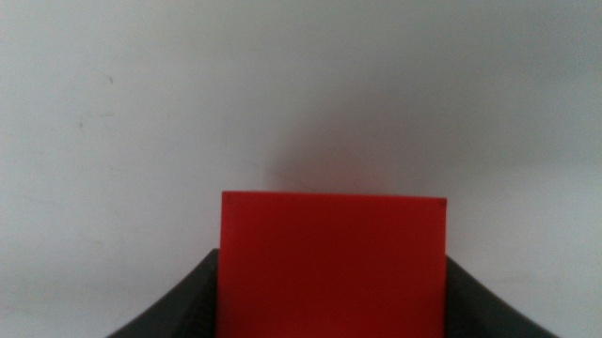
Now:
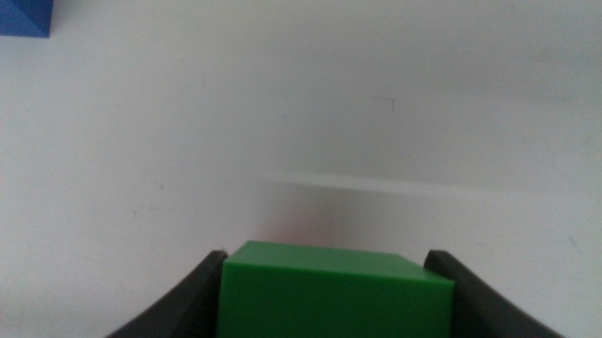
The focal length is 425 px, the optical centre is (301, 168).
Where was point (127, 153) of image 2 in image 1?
[55, 41]
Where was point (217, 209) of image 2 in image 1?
[199, 112]
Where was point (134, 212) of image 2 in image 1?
[83, 129]
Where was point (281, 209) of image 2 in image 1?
[298, 100]
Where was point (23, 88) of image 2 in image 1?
out of view
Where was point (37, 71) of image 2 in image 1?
out of view
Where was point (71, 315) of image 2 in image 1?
[32, 277]
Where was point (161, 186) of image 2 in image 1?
[111, 85]
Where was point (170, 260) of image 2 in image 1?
[144, 193]
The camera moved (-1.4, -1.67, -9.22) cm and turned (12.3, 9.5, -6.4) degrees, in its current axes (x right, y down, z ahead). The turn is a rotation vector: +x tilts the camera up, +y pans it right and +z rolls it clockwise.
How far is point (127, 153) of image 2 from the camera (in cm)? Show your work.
Match in image 1: (55, 41)
Lens distortion: small
Corrected for the turn = (55, 41) rotated by (-12.3, -9.5, 6.4) degrees = (-22, 95)
Disparity in x = -22 - 127 = -149 px
Pixels from centre = -22 - 301 = -323 px
Depth = (focal length · move right - pixels from centre · move ahead) / disparity = (425 · (-1.4) - (-323) · (-9.22)) / (-149) = (-595 - 2978.06) / (-149) = -3573.06 / (-149) = 24.0 cm
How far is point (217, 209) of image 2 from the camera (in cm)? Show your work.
Match in image 1: (199, 112)
Lens distortion: small
Corrected for the turn = (199, 112) rotated by (-12.3, -9.5, 6.4) degrees = (124, 187)
Disparity in x = 124 - 217 = -93 px
Pixels from centre = 124 - 301 = -177 px
Depth = (focal length · move right - pixels from centre · move ahead) / disparity = (425 · (-1.4) - (-177) · (-9.22)) / (-93) = (-595 - 1631.94) / (-93) = -2226.94 / (-93) = 23.9 cm
